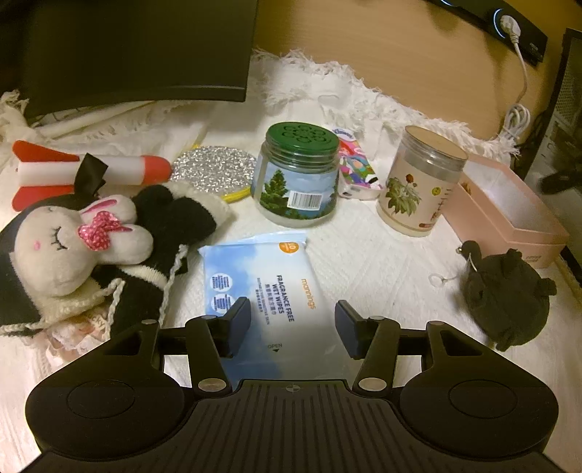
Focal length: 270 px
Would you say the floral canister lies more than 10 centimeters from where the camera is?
yes
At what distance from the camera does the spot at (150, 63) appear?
23.7 centimeters
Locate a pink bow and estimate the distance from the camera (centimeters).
(100, 231), 12.9 centimeters
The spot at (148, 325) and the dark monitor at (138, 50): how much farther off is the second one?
13.9 centimeters
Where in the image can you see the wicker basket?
not found
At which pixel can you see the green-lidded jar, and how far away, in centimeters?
(297, 174), 21.3 centimeters
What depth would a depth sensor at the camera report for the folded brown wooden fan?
no folded brown wooden fan in this image
